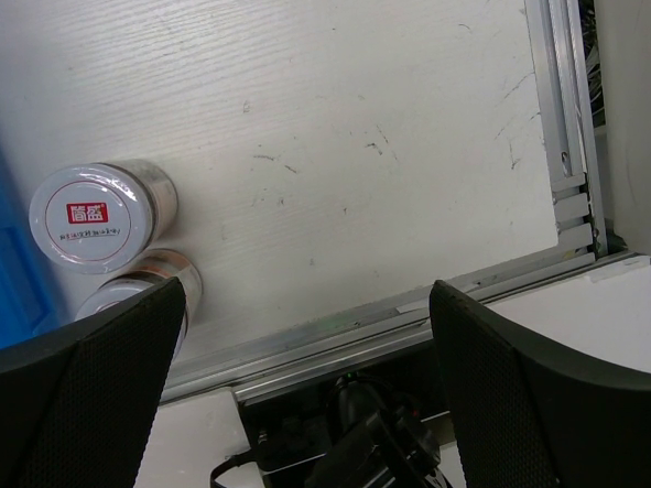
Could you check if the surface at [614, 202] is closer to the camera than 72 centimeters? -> Yep
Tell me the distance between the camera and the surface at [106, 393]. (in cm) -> 9.8
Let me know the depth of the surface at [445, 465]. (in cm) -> 40.4
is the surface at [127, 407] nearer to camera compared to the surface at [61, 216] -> Yep
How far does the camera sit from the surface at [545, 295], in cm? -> 39.1
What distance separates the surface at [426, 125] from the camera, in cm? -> 34.5
